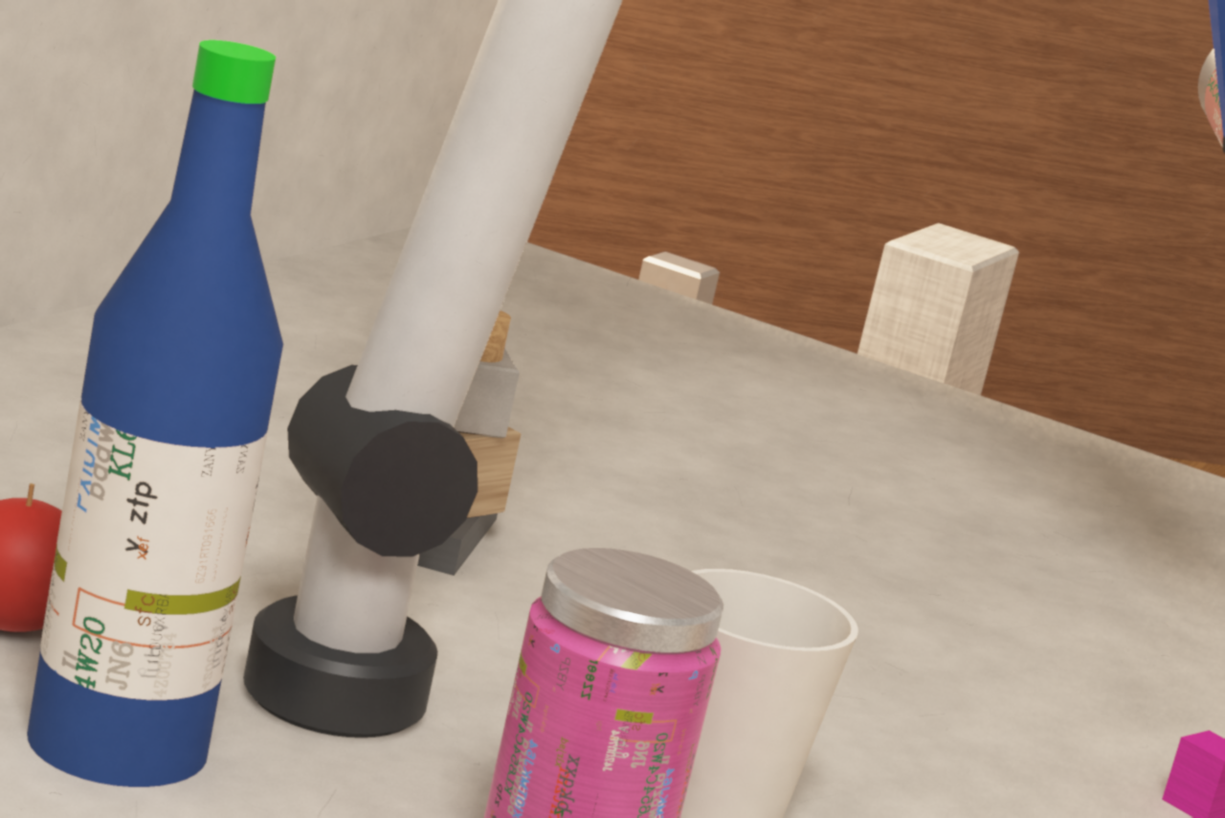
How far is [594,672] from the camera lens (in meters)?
1.00

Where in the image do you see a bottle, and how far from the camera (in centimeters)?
(166,463), 104.1 centimeters

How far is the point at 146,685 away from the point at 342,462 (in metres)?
0.13

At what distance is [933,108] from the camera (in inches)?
174.44

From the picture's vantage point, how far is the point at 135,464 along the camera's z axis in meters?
1.04

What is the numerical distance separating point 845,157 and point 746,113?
0.19 metres

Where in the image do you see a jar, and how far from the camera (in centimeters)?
[609, 690], 100.4 centimeters

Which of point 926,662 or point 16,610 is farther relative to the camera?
point 926,662

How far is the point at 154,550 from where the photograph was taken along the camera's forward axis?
1.05 meters

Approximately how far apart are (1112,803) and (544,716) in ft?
1.26

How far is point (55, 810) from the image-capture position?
1054 millimetres

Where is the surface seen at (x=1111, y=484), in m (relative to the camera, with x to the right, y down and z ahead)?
(0.336, 0.051, 1.787)

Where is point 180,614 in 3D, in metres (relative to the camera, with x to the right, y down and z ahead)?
(-0.174, 0.082, 1.066)

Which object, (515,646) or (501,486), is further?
(501,486)

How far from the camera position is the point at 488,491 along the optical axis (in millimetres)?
1409

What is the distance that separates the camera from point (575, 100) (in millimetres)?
1125

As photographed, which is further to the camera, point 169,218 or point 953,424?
point 953,424

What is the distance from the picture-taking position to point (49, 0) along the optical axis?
5.059 ft

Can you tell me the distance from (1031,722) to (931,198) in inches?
125.50
